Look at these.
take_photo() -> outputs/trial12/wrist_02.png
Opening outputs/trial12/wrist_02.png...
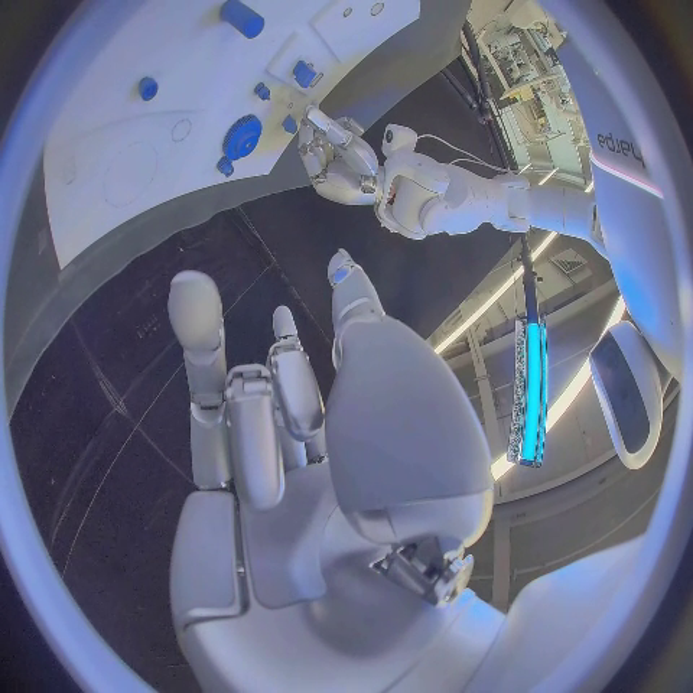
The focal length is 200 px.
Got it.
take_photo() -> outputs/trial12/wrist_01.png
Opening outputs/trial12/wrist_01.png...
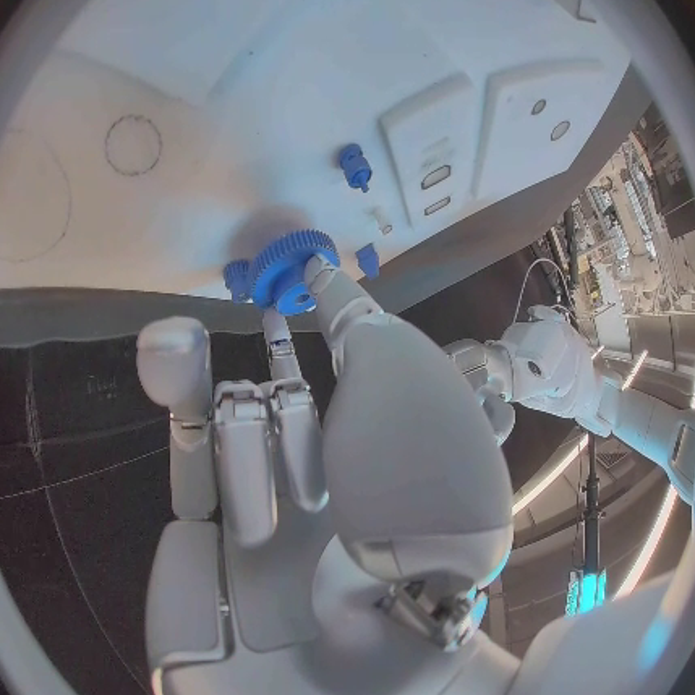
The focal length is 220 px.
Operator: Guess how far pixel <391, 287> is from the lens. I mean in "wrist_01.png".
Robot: approx. 37.9 centimetres
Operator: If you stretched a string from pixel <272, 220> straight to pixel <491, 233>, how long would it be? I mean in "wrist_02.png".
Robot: approx. 147.2 centimetres
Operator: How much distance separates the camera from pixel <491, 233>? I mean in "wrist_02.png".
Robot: approx. 108.7 centimetres
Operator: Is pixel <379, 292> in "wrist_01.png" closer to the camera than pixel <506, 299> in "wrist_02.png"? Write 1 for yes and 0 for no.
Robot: 1
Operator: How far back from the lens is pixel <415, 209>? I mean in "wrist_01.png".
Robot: approx. 16.1 centimetres
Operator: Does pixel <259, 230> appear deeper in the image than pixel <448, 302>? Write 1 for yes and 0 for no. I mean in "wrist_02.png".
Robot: 0
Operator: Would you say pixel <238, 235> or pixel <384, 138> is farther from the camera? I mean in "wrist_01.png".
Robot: pixel <238, 235>
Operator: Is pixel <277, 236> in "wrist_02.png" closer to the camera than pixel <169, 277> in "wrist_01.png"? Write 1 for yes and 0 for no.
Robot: 0
